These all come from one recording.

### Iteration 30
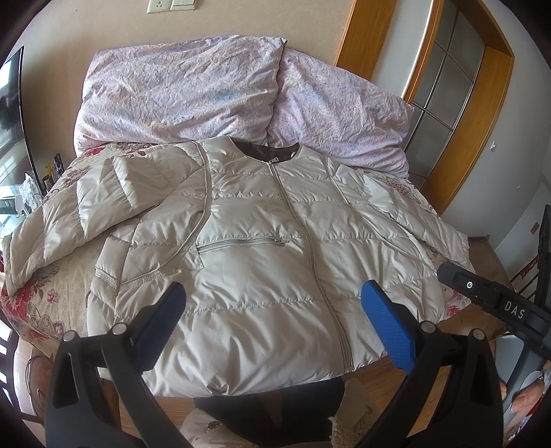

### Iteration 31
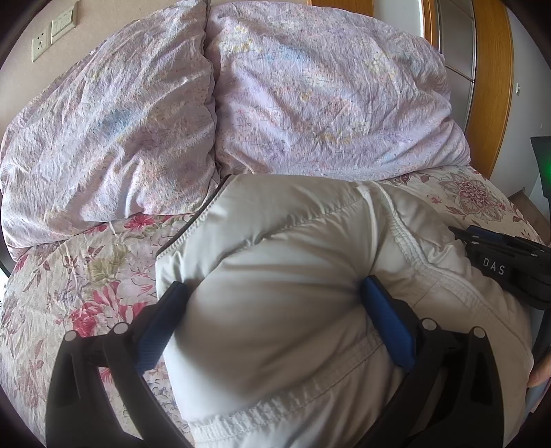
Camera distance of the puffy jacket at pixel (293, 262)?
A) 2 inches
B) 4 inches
B
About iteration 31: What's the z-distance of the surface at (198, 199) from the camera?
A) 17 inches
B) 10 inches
B
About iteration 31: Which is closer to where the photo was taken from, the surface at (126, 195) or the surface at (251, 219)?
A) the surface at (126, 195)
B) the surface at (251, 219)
B
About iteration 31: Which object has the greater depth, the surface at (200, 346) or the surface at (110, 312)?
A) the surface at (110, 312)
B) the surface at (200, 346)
A
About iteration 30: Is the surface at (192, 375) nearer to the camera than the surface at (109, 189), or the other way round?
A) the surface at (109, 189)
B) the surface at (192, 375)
B
